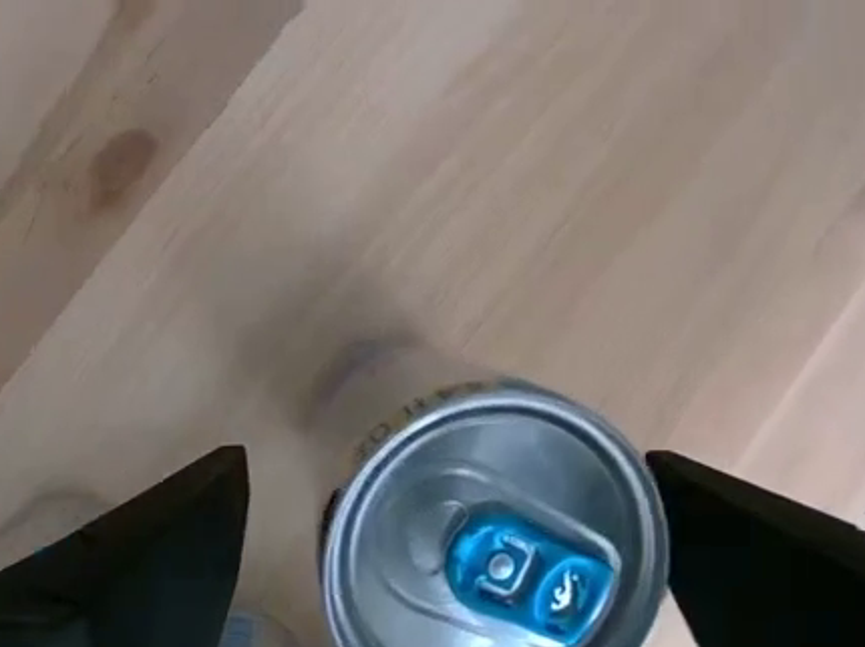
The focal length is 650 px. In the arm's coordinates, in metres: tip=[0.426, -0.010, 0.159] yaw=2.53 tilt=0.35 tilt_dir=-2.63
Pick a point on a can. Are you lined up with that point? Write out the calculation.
Can: at (497, 549)
Where the gripper would land: (463, 472)
Offset right in the picture ≈ 0.002 m
Offset up in the picture ≈ -0.010 m
Picture right, in the arm's axes = (cos(yaw), sin(yaw)) = (cos(2.53), sin(2.53)) = (-0.819, 0.574)
Picture up, in the arm's axes = (-sin(yaw), cos(yaw)) = (-0.574, -0.819)
Move = offset right * picture right + offset up * picture up = 0.002 * (-0.819, 0.574) + (-0.010) * (-0.574, -0.819) = (0.004, 0.009) m
Goal = tip + move = (0.426, -0.010) + (0.004, 0.009) = (0.430, -0.001) m
Length of the move = sqrt(0.004^2 + 0.009^2) = 0.010 m
Lined up (within 0.02 m)? 0.010 < 0.02, so yes
